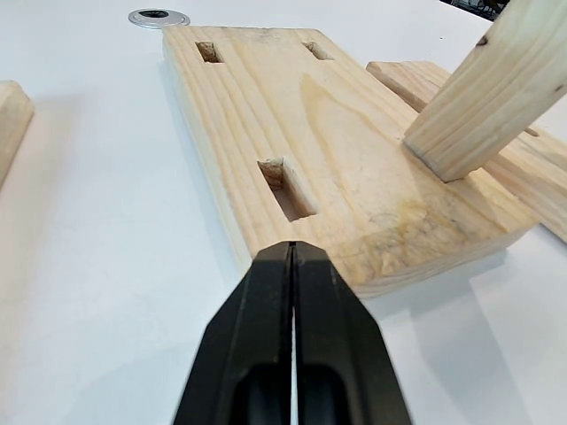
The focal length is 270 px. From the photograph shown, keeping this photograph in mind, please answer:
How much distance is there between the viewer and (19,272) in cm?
10.4

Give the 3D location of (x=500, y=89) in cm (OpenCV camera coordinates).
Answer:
(8.0, -5.4, 10.2)

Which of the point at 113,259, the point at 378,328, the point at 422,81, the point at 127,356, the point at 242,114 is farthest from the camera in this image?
the point at 422,81

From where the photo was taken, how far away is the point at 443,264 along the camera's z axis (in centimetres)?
11.6

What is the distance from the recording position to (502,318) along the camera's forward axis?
0.397 feet

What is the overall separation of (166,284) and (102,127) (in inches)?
4.49

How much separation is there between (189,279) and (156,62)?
0.634 feet

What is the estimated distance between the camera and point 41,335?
9.2 cm

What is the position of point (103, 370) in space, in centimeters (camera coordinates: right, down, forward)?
(-6.1, 4.6, 8.8)

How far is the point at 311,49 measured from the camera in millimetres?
219

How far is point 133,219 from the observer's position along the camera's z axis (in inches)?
4.92

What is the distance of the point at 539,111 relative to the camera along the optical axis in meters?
0.102

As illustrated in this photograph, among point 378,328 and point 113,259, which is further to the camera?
point 113,259

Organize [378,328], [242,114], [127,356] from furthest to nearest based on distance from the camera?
[242,114], [127,356], [378,328]

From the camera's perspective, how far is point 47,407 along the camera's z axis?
0.259 feet

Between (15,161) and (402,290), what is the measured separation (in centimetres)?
20.0

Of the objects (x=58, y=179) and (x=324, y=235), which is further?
(x=58, y=179)

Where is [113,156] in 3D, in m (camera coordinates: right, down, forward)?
(-0.095, -0.041, 0.146)

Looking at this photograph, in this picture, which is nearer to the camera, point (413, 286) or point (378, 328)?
point (378, 328)

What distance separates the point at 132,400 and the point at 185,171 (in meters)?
0.107

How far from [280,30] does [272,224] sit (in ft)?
0.650

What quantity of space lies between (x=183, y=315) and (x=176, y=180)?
2.92 inches

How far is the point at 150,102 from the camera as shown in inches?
7.11
